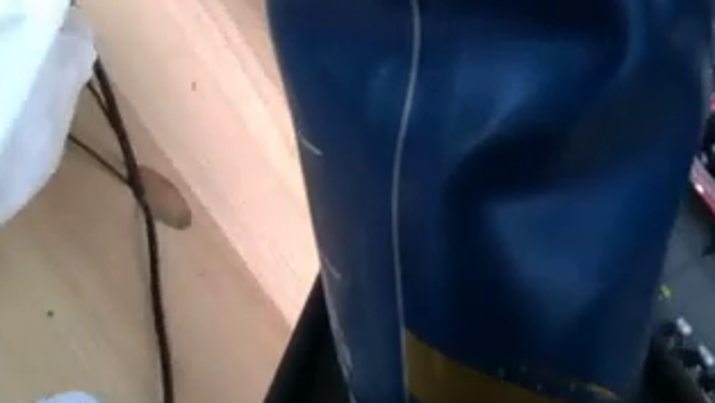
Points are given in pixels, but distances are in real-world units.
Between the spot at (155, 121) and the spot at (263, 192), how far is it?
About 8.7 cm

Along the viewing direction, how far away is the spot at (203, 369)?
About 39.0 cm

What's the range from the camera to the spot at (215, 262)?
About 46.6 cm

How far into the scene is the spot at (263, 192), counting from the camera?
About 47.4 cm

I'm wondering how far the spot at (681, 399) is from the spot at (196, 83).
About 43.3 cm

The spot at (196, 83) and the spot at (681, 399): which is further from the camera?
The spot at (196, 83)

